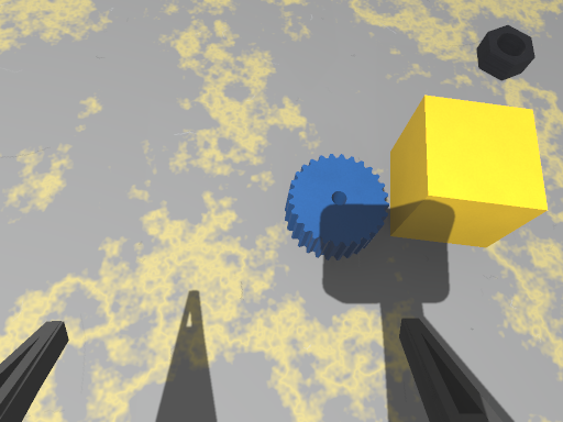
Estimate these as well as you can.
From the lens, the nut at (510, 45) is about 26 cm away.
The point at (392, 308) lies at a distance from the gear at (332, 219) of about 5 cm.
The actual distance between the nut at (510, 45) and the cube at (465, 173) is close to 13 cm.
